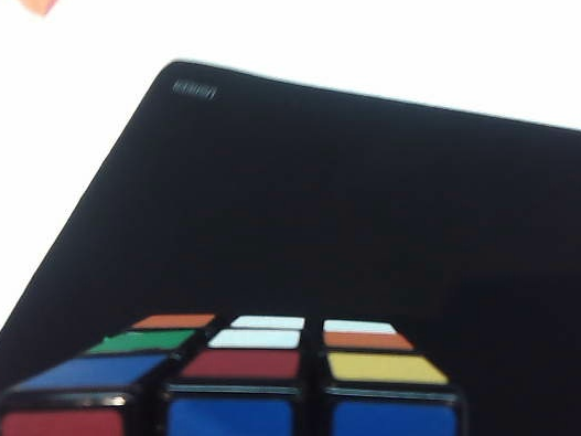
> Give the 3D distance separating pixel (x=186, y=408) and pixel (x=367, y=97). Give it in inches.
9.2 in
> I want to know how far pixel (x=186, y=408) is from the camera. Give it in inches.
2.6 in
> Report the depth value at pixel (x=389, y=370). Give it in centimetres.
7.6 cm
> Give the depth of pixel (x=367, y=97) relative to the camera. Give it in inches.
10.8 in
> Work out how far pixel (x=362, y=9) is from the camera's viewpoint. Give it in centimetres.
30.5 cm
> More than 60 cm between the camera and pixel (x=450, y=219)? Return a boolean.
false
